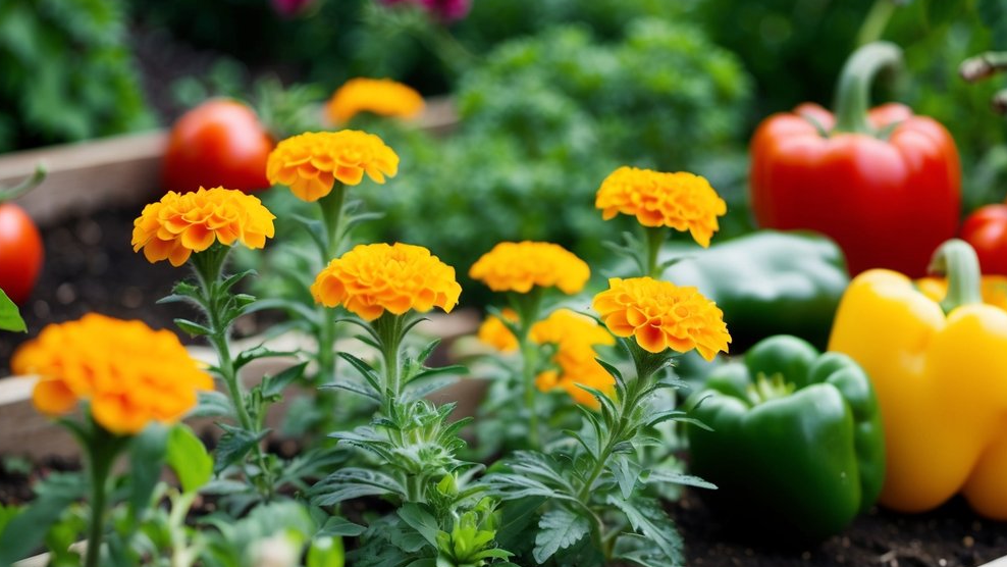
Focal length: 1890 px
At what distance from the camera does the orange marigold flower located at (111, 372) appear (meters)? ~0.531 m.
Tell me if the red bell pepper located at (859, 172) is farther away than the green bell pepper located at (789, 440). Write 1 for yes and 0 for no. 1
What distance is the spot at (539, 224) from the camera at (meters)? ~0.937 m.
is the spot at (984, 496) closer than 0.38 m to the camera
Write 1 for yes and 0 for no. 0
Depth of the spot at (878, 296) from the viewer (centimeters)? ~75.7 cm.
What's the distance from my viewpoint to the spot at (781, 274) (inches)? ~32.6 in.
